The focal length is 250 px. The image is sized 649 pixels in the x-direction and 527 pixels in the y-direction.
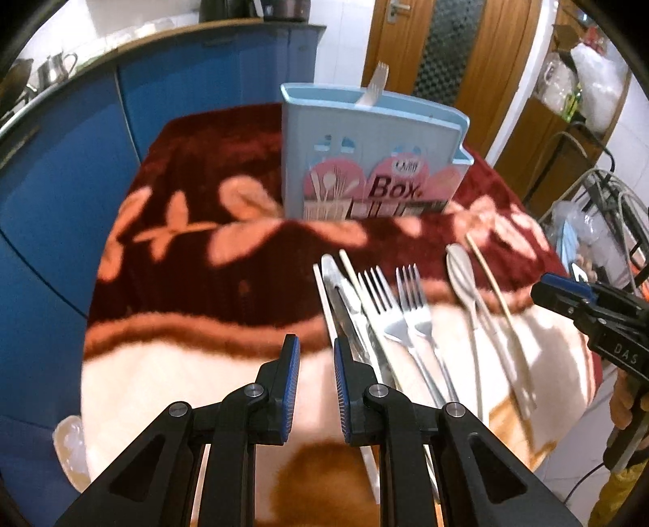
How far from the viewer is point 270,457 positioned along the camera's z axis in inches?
4.77

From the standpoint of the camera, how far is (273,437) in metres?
0.066

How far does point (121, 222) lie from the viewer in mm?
213

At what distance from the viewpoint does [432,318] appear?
179mm

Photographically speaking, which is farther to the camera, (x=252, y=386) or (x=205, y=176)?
(x=205, y=176)

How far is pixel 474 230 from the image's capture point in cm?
24.1

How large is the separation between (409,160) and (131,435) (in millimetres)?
300

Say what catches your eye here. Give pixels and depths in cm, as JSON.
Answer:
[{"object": "white chopstick", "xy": [326, 308], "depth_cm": 17.2}, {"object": "silver table knife", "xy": [344, 300], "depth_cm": 17.8}]

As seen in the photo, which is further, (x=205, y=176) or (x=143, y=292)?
(x=205, y=176)

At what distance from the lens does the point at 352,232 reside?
8.59 inches

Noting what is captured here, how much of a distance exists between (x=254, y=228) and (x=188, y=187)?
4.47 inches

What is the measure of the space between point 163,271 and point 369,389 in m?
0.182

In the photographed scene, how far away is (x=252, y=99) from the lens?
30.99 inches

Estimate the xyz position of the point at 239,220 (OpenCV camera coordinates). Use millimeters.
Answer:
(-80, -58, 240)

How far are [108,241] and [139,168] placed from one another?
126 millimetres

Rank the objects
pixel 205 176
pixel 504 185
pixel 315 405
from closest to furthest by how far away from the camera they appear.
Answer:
1. pixel 315 405
2. pixel 205 176
3. pixel 504 185

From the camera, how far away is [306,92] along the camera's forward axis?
0.562 ft

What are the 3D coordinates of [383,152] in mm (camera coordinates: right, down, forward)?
(51, -98, 174)
